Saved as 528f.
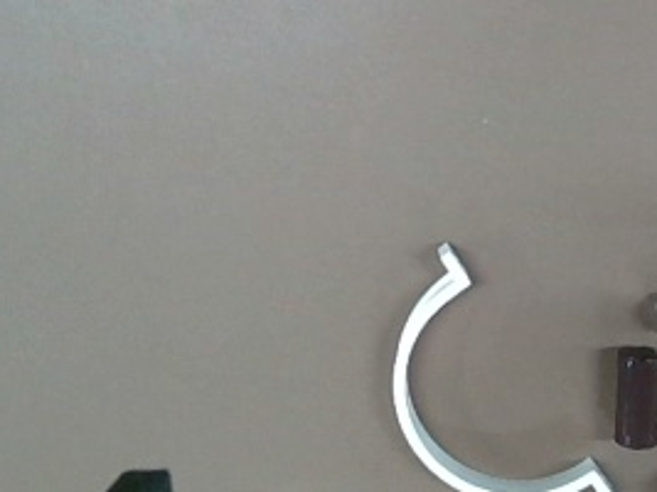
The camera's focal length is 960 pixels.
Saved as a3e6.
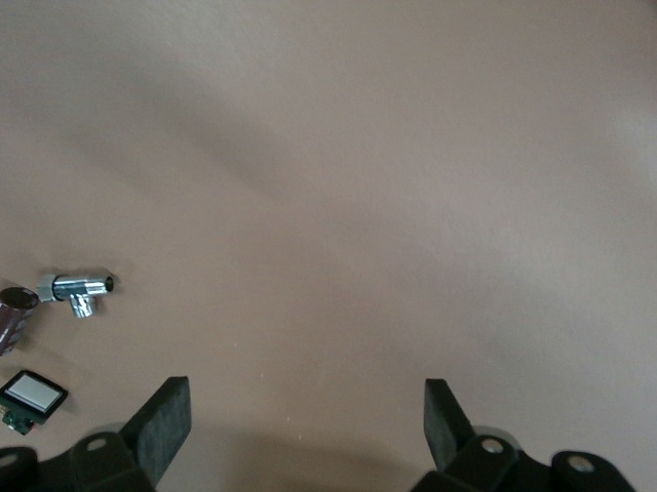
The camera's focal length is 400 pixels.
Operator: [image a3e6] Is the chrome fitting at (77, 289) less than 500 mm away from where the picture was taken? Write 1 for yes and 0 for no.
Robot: 1
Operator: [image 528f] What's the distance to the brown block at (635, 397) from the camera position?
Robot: The distance between the lens and the brown block at (635, 397) is 595 mm.
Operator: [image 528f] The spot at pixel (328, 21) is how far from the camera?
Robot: The z-distance from the camera to the spot at pixel (328, 21) is 603 mm.
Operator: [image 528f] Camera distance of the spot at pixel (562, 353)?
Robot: The picture puts the spot at pixel (562, 353) at a depth of 621 mm.
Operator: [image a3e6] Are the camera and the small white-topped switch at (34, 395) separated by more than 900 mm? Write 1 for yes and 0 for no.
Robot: 0
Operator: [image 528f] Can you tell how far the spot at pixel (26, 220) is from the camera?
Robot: In camera coordinates, the spot at pixel (26, 220) has a depth of 653 mm.
